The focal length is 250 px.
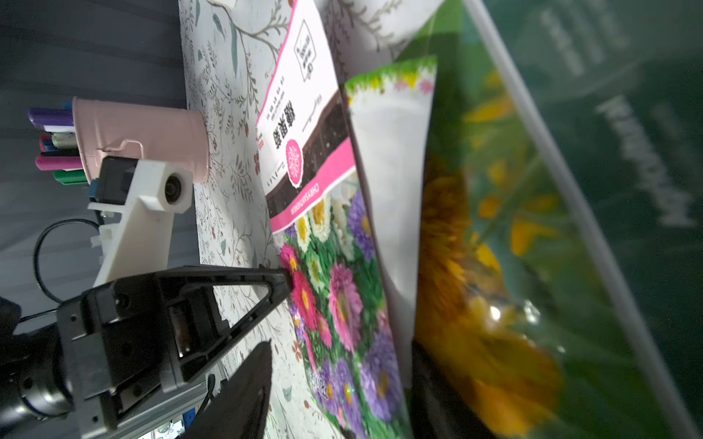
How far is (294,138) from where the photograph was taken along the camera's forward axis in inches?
4.99

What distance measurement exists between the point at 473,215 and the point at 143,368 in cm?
16.7

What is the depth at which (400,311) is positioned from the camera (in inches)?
3.20

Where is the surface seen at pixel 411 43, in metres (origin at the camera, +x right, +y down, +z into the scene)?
(0.023, -0.051, 0.078)

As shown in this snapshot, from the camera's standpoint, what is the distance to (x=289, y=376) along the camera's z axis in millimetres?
192

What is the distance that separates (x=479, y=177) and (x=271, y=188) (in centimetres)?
13.3

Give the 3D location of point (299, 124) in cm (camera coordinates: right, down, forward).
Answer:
(-2.0, -4.1, 11.8)

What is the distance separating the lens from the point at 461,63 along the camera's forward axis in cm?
6.7

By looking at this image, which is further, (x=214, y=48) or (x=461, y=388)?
(x=214, y=48)

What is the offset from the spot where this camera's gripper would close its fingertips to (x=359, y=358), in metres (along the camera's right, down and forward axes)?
(0.007, 0.002, 0.002)

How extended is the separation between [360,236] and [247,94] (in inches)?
6.20

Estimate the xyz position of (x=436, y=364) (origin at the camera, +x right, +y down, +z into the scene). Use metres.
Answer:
(0.034, 0.049, 0.086)

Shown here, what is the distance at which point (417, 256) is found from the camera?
0.255ft

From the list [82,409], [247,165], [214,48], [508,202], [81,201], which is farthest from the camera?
[81,201]

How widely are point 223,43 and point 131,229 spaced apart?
163 mm

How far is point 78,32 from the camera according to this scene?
1.077ft

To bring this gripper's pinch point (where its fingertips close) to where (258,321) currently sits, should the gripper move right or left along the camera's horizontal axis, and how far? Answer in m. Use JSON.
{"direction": "left", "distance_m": 0.050}

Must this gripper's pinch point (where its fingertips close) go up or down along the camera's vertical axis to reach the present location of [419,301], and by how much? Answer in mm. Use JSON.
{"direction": "up", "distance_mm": 22}

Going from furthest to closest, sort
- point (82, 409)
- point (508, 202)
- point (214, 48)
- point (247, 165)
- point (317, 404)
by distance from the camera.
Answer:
point (214, 48), point (247, 165), point (317, 404), point (82, 409), point (508, 202)

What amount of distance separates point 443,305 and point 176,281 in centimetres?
14.4

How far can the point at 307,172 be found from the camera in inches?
4.66

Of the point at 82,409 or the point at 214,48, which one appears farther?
the point at 214,48

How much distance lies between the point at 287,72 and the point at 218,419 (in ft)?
0.419

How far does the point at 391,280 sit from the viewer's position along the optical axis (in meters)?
0.082

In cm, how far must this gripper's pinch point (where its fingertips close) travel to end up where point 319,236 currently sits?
4.8

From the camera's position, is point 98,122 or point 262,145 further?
point 98,122

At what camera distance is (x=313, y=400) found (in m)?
0.161
